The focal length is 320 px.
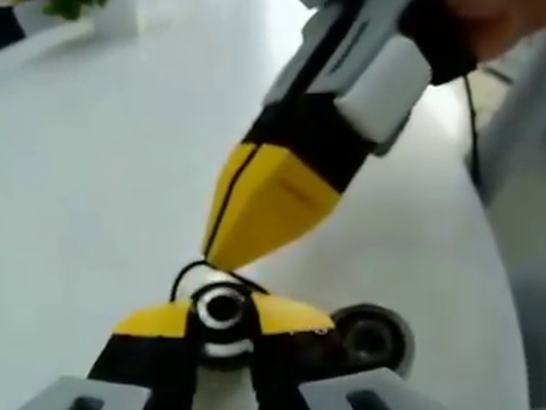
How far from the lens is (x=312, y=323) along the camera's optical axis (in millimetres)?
93

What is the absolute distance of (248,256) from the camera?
109mm

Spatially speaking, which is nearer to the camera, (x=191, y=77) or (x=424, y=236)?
(x=424, y=236)

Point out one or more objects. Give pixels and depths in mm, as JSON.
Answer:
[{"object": "metal wheel", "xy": [221, 312], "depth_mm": 130}]

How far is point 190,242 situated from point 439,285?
0.14 meters

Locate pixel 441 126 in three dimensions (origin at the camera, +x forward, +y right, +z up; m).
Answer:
(0.285, 0.169, 0.069)

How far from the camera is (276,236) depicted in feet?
0.35

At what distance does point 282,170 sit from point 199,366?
0.302 ft

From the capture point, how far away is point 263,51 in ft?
1.50

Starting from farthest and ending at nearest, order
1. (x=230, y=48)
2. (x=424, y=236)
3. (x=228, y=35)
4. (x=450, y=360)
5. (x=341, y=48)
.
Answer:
(x=228, y=35)
(x=230, y=48)
(x=424, y=236)
(x=450, y=360)
(x=341, y=48)

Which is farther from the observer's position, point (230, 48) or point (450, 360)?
point (230, 48)

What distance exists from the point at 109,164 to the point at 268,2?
956 millimetres

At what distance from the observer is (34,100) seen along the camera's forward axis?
0.34 meters

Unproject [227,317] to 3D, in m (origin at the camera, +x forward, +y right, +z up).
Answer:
(0.128, -0.017, -0.047)

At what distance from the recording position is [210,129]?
274mm

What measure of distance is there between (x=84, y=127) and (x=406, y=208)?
0.968 feet

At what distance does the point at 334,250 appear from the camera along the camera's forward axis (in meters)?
0.18

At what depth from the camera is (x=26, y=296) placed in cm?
13.7
